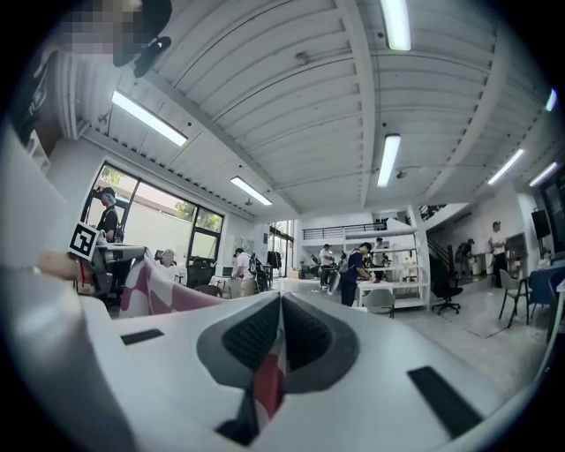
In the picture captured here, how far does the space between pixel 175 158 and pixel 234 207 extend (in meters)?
2.338

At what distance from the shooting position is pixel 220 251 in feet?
12.635

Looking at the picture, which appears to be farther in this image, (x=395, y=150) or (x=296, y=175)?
(x=296, y=175)

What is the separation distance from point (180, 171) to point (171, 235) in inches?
63.34

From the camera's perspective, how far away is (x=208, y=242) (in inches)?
148.26

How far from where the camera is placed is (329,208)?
398.3 cm

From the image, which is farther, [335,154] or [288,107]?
[335,154]

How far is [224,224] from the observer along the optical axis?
4.064 metres

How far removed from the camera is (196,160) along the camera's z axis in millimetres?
2205

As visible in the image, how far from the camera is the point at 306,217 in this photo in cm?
429.0

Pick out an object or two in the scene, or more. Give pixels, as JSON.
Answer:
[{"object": "cloth", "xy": [268, 385]}]

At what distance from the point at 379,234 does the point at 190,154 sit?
445.8cm

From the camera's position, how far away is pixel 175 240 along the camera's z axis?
287.1 centimetres

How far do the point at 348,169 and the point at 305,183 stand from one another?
94.7cm

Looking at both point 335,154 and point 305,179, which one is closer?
point 335,154

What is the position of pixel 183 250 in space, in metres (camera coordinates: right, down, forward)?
(-2.304, 0.533, 2.573)

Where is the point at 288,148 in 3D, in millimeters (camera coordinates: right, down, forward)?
(60, -1294, 2014)

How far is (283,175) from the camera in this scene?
270.1 cm
